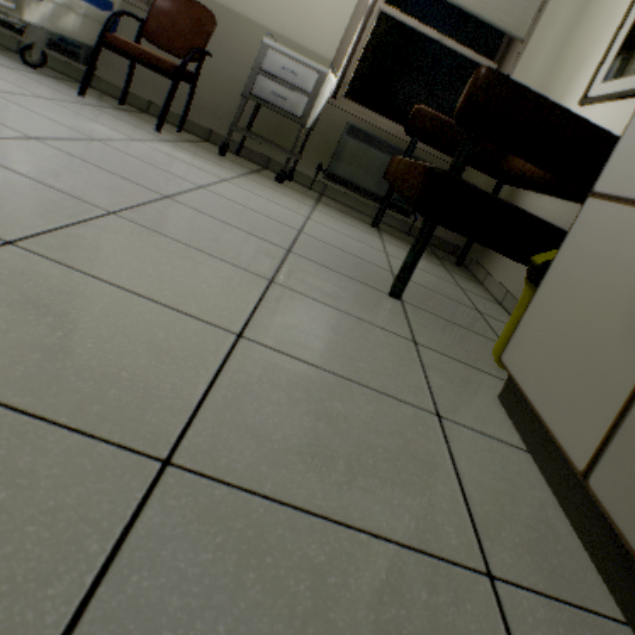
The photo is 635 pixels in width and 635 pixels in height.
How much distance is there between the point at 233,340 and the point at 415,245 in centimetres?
113

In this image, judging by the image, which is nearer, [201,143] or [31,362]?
[31,362]

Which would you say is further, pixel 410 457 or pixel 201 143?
pixel 201 143

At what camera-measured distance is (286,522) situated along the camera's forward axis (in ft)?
2.49

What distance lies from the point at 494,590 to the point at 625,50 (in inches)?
129

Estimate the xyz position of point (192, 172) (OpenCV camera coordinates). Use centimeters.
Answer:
(-63, -76, 291)

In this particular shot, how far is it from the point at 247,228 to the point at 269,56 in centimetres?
204

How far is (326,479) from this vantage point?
882 millimetres

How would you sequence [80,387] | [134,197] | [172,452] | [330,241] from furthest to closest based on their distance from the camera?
[330,241] → [134,197] → [80,387] → [172,452]

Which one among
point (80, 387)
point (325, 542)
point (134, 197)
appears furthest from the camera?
point (134, 197)

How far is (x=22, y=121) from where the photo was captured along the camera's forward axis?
2.32m

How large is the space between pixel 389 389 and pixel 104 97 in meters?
3.83

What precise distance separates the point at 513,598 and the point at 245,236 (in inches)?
63.1

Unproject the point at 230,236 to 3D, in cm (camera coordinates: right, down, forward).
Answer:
(-30, -30, 202)

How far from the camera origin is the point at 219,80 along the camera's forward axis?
436cm

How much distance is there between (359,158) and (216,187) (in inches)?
73.6

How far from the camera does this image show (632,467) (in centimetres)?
86

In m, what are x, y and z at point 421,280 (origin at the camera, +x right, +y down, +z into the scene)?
(0.57, -0.20, 2.85)

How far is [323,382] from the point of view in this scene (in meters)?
1.20

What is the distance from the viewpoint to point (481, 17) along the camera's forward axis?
13.1 feet

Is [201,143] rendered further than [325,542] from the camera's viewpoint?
Yes

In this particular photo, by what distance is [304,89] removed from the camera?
3.74m

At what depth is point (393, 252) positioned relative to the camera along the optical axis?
335cm
